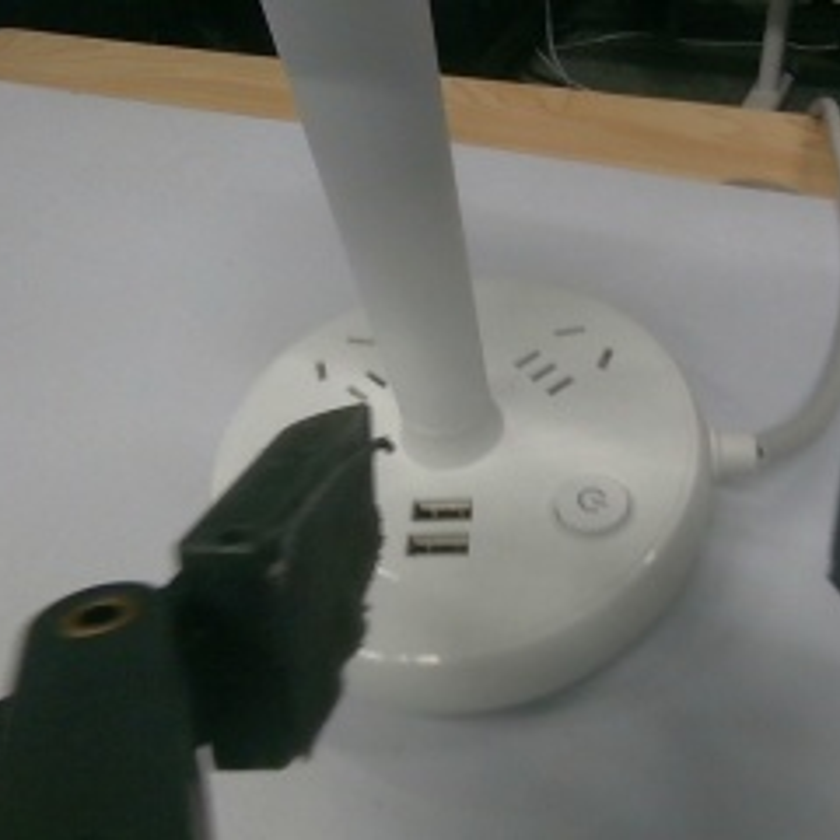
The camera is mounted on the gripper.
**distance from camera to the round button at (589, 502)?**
16.3 cm

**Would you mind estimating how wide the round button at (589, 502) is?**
1.6 cm

